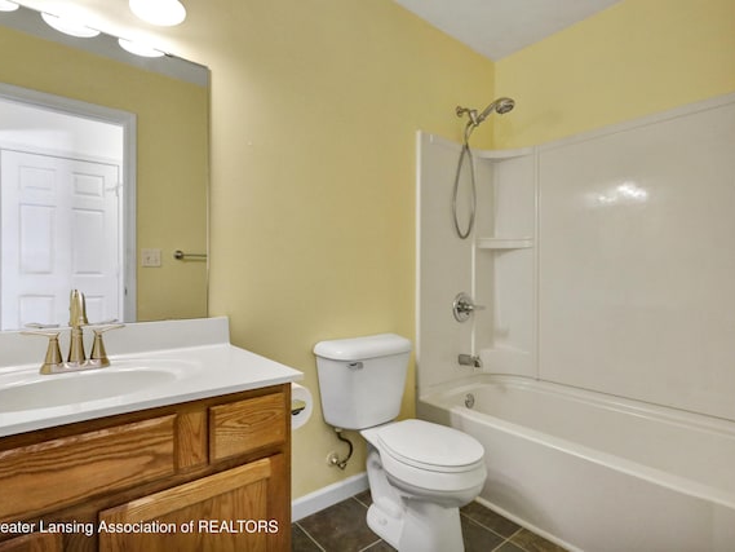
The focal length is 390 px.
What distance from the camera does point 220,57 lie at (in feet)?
4.78

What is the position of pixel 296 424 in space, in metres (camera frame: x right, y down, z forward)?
(-0.24, 0.49, 1.28)

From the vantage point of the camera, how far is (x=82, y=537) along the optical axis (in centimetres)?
75

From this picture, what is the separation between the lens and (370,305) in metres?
1.95

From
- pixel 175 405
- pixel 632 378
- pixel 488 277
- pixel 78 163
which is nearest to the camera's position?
pixel 175 405

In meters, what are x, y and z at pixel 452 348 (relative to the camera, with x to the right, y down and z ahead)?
(0.50, 0.43, 2.31)

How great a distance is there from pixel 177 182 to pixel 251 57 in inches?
23.5

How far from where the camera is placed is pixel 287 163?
1649mm

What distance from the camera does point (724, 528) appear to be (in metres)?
1.21

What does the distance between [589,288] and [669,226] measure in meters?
0.46

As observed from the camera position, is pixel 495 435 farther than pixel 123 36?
Yes

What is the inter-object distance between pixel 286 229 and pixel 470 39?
67.5 inches

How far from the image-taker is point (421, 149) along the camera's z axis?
6.96 feet

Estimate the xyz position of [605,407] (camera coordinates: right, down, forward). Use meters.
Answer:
(1.22, 0.68, 2.04)

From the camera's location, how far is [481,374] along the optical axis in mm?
2442

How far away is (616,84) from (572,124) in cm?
26

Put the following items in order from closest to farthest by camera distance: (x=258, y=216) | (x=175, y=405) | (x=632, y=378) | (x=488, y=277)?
(x=175, y=405)
(x=258, y=216)
(x=632, y=378)
(x=488, y=277)

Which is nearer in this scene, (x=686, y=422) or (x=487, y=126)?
(x=686, y=422)

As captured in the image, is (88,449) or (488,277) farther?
(488,277)

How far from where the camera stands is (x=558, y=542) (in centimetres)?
156

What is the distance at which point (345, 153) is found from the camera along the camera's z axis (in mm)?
1840

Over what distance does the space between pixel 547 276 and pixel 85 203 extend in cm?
224

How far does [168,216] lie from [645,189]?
217 cm
